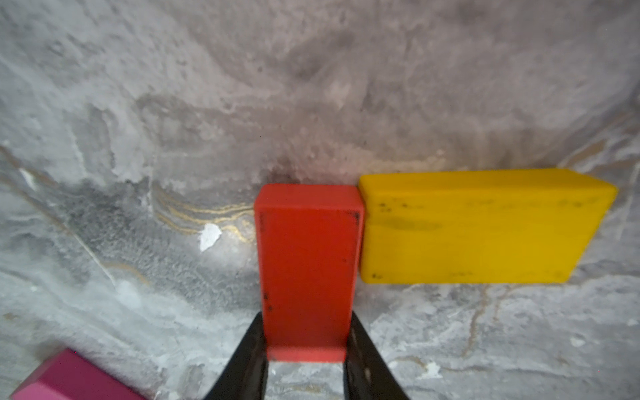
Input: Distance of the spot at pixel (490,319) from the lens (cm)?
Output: 9 centimeters
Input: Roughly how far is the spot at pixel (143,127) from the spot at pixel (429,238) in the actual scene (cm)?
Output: 9 centimeters
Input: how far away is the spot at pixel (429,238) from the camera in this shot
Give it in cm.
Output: 6 centimeters
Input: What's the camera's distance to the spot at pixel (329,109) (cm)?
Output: 6 centimeters
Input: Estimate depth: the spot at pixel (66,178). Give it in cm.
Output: 7 centimeters
